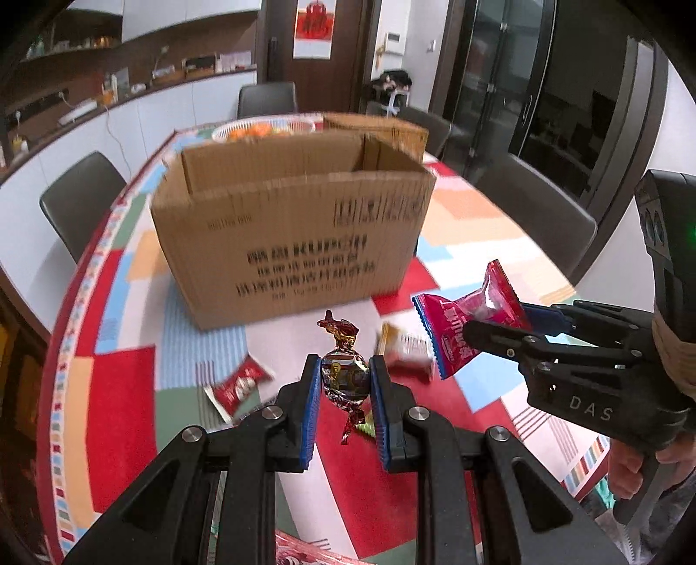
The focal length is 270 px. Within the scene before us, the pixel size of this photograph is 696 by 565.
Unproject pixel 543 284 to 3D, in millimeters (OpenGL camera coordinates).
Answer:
(338, 19, -365)

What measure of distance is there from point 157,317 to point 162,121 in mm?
1937

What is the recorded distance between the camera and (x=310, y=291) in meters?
0.257

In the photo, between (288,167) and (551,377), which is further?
(288,167)

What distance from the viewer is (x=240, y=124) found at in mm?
597

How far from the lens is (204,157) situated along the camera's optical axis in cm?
23.9

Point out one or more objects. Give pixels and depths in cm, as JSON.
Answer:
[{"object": "corrugated cardboard box", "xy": [291, 230], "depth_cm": 19.6}, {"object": "crinkly foil-twist candy", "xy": [345, 377], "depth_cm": 11.2}]

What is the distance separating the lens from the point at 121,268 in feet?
0.972

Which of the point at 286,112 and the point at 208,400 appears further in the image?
the point at 286,112

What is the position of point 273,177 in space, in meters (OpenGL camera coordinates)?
(-0.086, 0.143, -0.292)

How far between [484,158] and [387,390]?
6.103 feet

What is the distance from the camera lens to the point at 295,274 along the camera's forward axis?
23.2 cm

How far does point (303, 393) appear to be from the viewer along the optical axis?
0.294 feet

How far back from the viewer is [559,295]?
35.3 centimetres

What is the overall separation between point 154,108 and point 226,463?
217.1 centimetres

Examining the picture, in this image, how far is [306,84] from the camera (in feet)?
5.884

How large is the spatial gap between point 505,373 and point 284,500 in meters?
0.255

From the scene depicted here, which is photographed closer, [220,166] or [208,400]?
[208,400]
